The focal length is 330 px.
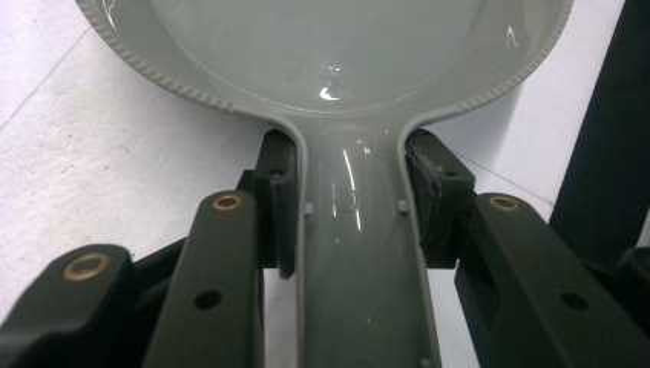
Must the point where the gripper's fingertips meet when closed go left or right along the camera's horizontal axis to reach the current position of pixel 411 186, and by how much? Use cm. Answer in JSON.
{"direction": "right", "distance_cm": 1.8}

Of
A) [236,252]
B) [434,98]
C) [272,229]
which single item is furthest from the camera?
[434,98]

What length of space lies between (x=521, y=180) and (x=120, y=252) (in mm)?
140

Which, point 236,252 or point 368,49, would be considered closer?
point 236,252

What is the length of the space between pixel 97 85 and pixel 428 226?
0.430ft

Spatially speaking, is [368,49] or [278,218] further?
[368,49]

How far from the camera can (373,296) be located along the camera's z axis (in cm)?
7.8

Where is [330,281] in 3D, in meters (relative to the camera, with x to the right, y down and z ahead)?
(0.001, 0.023, 0.080)

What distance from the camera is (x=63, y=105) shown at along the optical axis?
124 mm

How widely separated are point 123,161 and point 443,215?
11.1 centimetres

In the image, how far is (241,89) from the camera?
0.12m

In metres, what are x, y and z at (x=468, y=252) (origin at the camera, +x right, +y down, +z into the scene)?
(0.033, 0.016, 0.077)

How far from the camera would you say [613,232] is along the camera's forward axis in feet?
0.43

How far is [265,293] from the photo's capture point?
0.11 meters

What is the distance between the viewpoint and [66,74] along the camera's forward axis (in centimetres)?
12.7

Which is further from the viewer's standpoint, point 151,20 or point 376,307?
point 151,20

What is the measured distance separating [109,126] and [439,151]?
0.384 ft

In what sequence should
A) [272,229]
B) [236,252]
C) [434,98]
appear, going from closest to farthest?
[236,252] → [272,229] → [434,98]

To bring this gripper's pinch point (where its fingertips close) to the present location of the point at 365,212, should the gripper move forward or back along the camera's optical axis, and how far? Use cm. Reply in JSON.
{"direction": "back", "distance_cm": 2.0}

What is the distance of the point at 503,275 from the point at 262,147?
0.07 meters

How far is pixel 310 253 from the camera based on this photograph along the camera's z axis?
0.273 feet

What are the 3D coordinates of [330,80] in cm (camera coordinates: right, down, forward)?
(0.2, -3.9, 12.4)

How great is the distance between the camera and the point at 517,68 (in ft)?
0.35

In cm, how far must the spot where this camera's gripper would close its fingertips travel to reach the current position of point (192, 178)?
5.5

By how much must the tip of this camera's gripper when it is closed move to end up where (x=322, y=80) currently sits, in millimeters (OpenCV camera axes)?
(-6, -34, 16)

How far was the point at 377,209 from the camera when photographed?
8.8 cm

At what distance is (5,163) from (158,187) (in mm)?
54
